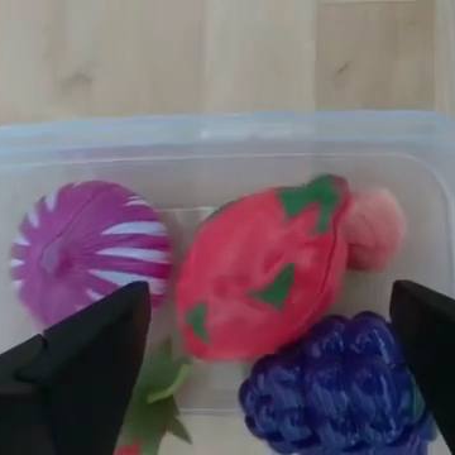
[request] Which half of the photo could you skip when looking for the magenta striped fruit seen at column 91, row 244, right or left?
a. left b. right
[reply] b
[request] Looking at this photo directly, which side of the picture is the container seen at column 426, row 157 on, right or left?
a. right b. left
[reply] a
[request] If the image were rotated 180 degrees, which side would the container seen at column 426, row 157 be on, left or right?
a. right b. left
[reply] b
